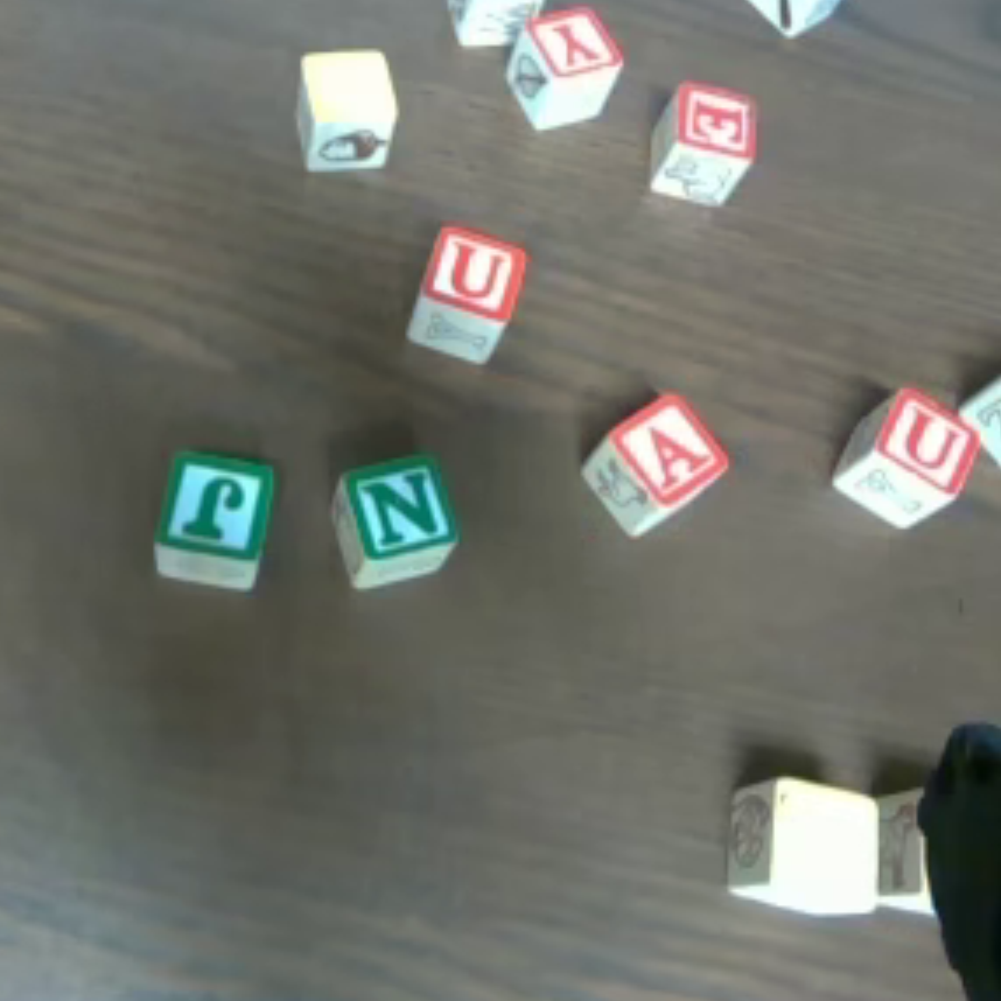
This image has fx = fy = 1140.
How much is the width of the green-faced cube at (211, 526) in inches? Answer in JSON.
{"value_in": 1.2}
